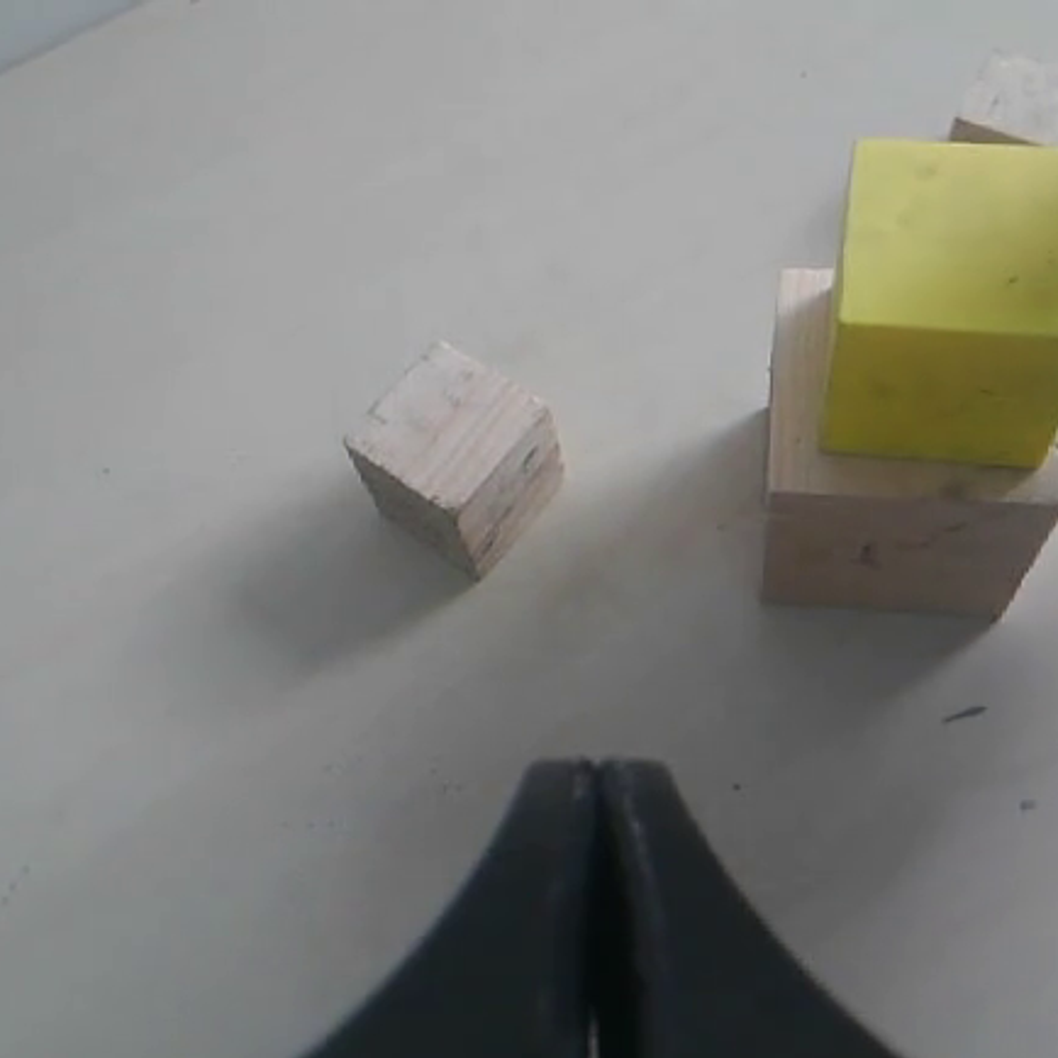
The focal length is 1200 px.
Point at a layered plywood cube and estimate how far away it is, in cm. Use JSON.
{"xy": [883, 535], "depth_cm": 35.2}
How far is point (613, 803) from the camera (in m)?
0.105
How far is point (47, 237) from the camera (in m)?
0.508
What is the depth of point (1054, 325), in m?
0.279
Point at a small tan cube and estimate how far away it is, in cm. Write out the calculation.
Location: (457, 452)
Opposite edges: (385, 395), (532, 515)
Size in the image = √((532 − 385)² + (515 − 395)²) = 190 px
True size ≈ 6.5 cm
Depth = focal length × true size ÷ size in the image = 1200 × 6.5 ÷ 190 = 41.1 cm
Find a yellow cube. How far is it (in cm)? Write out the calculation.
Location: (966, 298)
Opposite edges: (955, 459), (979, 145)
Size in the image = √((979 − 955)² + (459 − 145)²) = 315 px
True size ≈ 8.0 cm
Depth = focal length × true size ÷ size in the image = 1200 × 8.0 ÷ 315 = 30.5 cm
